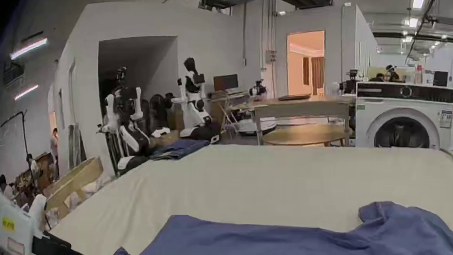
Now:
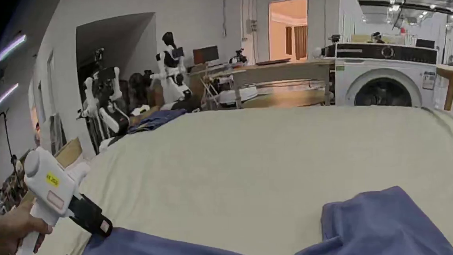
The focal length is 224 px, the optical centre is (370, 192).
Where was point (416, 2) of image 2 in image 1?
[428, 34]
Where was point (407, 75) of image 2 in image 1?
[425, 114]
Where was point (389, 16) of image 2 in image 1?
[402, 47]
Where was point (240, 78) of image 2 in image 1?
[262, 111]
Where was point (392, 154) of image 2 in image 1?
[417, 202]
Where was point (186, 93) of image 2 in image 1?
[206, 120]
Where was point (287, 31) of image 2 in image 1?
[305, 62]
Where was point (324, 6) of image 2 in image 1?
[340, 39]
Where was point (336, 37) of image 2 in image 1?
[354, 72]
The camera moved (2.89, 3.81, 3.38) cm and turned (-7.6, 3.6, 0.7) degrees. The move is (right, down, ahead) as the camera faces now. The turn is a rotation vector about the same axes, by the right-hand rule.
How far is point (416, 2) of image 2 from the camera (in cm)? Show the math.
In image 1: (428, 34)
Lens distortion: too large to triangulate
Depth ≈ 567.7 cm
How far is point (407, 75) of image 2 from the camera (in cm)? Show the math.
In image 1: (425, 114)
Lens distortion: too large to triangulate
Depth ≈ 116.9 cm
